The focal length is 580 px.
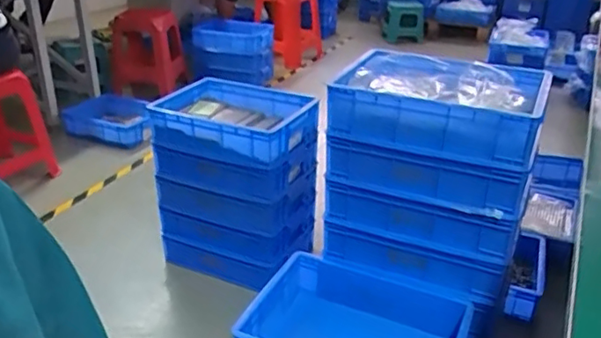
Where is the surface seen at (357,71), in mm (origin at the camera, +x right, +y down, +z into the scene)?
(124, -211, 1259)

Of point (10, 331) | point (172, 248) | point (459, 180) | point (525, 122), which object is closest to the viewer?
point (10, 331)

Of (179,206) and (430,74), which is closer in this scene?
(430,74)

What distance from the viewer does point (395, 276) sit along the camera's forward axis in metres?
1.252

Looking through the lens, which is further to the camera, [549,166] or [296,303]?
[549,166]

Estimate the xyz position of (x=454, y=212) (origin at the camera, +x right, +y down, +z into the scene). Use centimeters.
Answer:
(30.2, 8.5, 113.9)

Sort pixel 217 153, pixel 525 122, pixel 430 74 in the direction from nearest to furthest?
pixel 525 122 < pixel 430 74 < pixel 217 153

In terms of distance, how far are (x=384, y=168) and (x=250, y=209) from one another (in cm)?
55.6

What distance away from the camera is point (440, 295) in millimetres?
1216

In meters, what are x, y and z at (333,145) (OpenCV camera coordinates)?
(0.068, -0.049, 1.211)

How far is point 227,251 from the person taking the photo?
1672 mm

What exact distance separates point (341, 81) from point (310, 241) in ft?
2.725

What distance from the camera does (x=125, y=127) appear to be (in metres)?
2.460

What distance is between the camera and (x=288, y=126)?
1558 millimetres

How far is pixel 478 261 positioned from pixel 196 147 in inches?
31.37

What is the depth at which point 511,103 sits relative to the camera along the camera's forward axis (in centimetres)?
113.7

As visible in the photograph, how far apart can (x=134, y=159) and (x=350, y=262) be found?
138.6cm

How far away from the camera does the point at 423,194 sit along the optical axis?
1.154 m

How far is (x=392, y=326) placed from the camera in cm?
127.4

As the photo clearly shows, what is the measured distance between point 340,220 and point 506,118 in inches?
16.66

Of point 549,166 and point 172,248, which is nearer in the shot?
point 172,248

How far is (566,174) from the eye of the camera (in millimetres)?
2200

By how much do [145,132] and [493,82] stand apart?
166.1 centimetres
